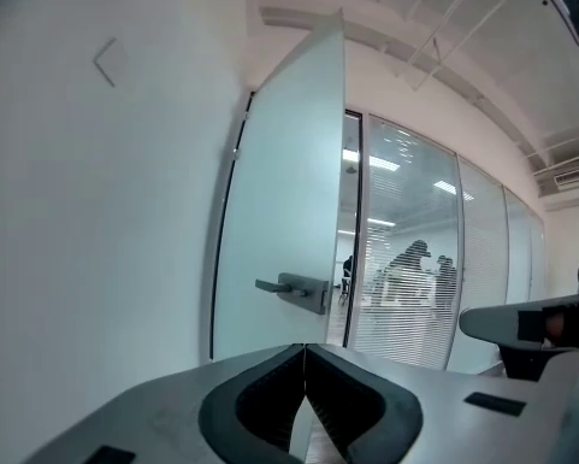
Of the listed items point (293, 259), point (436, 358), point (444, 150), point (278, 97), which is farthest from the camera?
point (444, 150)

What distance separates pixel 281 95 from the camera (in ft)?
2.704

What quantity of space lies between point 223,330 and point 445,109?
9.791 ft

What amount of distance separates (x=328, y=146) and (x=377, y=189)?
3.153ft

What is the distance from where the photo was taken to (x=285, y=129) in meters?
0.692

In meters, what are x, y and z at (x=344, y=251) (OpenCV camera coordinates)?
(0.367, 0.124, 1.166)

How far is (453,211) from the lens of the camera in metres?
1.312

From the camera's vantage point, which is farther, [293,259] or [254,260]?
[254,260]

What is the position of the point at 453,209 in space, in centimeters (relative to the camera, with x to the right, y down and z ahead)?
(148.2, -25.3, 131.6)

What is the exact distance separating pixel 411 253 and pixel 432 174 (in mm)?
789

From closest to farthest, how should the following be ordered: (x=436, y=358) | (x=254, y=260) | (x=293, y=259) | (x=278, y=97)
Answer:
(x=293, y=259), (x=254, y=260), (x=278, y=97), (x=436, y=358)

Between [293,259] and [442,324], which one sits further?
[442,324]

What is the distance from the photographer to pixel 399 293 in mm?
1147

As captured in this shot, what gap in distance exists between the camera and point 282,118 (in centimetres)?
74.7

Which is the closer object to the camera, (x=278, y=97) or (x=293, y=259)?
(x=293, y=259)

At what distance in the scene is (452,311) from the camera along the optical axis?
3.829ft

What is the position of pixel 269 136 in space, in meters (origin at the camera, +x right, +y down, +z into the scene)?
(-0.098, -0.447, 0.817)

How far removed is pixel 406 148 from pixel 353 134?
19.54 inches

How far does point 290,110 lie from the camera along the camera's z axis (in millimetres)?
700

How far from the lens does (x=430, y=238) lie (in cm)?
124.4

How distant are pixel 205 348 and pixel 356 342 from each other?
101.4cm

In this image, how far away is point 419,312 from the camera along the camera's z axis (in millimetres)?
1141

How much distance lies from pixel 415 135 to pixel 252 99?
1.438m
